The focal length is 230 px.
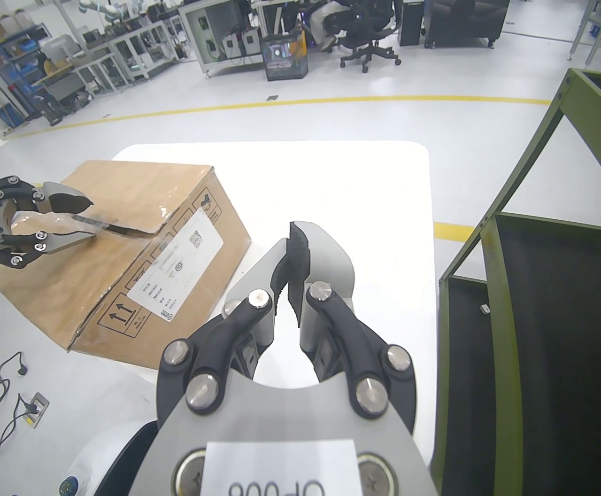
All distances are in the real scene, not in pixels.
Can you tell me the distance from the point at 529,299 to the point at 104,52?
596.2cm

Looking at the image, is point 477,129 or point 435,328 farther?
point 477,129

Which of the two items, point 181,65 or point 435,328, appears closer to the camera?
point 435,328

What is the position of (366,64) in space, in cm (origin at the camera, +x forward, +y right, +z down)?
(235.6, 85.6, -200.2)

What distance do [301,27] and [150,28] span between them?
2863mm

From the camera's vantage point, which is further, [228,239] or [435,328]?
[228,239]

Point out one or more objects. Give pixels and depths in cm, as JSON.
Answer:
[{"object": "white shipping label", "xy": [176, 267], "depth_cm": 27.6}]

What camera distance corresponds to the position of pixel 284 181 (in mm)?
497

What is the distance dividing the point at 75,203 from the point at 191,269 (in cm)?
15.0

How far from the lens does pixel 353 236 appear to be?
0.377 metres

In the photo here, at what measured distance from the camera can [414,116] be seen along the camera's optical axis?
1637 mm

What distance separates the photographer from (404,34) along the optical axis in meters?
2.470

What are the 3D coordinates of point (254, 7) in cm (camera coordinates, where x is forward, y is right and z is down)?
(231.3, -38.8, -264.8)

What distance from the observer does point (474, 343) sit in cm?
67.1

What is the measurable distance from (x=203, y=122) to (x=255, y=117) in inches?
22.22

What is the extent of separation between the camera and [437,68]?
2.064 metres

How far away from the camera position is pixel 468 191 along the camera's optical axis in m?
1.146

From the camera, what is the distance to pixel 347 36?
241.6cm
